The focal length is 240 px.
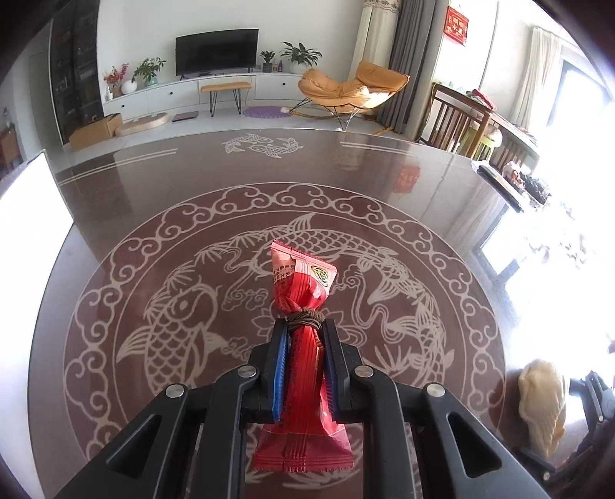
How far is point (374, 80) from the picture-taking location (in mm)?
1548

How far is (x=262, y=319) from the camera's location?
0.16 m

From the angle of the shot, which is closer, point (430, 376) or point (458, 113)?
point (430, 376)

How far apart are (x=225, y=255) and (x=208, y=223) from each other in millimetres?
50

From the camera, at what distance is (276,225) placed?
0.736ft

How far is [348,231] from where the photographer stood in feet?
0.77

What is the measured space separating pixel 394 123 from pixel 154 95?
2520mm

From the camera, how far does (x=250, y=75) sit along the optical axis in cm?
175.9

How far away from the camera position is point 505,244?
0.27 m

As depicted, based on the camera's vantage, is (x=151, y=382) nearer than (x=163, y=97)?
Yes

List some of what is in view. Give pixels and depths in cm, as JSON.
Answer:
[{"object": "red packet", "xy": [303, 368], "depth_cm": 9.7}, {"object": "dark glossy table", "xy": [115, 215], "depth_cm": 21.6}, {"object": "white console", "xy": [160, 96], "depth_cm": 165.8}, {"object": "pale koi-and-cloud medallion", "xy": [184, 318], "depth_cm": 15.2}]

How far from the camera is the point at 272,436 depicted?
78mm

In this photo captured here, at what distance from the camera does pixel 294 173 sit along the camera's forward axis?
0.959ft

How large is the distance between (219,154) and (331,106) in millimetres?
1540

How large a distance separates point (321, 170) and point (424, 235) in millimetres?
161

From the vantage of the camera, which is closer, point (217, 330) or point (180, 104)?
point (217, 330)

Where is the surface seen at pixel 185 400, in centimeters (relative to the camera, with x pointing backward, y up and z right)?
(-6.3, -4.5, -3.9)

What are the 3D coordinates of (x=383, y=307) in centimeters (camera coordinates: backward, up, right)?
(-18.3, -3.3, 6.6)
